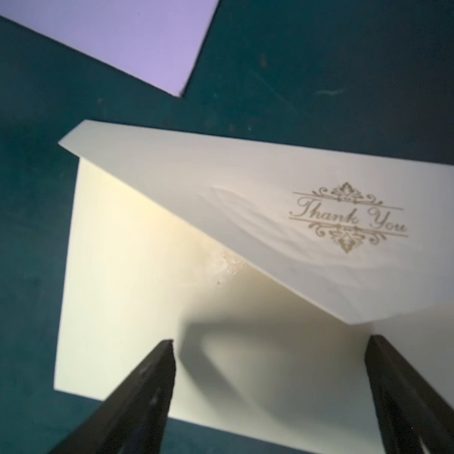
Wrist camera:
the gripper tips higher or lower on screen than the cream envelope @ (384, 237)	lower
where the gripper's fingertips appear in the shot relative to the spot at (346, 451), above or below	above
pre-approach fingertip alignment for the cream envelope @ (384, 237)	4.0 cm to the right and 3.7 cm up
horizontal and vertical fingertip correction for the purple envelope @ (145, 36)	5.7 cm to the left and 10.2 cm up
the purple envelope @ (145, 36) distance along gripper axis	6.5 cm
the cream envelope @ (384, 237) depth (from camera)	9.7 cm
